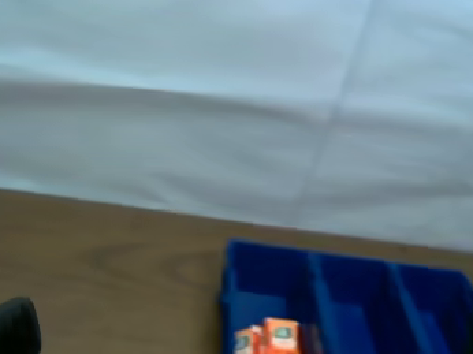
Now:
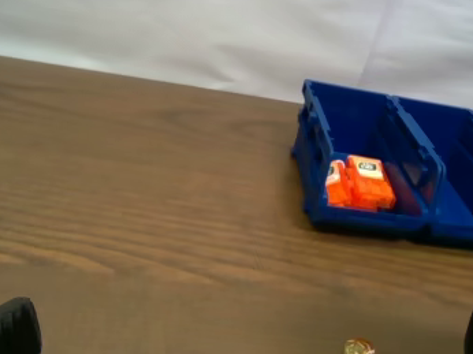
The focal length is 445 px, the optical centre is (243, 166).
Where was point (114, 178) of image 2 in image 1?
out of view
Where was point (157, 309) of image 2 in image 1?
out of view
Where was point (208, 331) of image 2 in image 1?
out of view
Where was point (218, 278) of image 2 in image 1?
out of view
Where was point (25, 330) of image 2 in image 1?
on the gripper
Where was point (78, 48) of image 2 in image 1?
[16, 171]
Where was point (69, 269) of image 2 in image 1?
out of view
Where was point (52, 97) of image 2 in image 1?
out of view
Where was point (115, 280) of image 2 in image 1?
out of view
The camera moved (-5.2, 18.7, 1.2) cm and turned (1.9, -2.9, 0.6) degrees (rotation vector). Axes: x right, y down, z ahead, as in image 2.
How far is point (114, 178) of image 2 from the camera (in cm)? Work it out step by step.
In image 1: out of view, so can't triangulate
Depth ≈ 41.1 cm
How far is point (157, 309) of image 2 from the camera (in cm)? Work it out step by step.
In image 1: out of view, so can't triangulate
Depth ≈ 29.8 cm
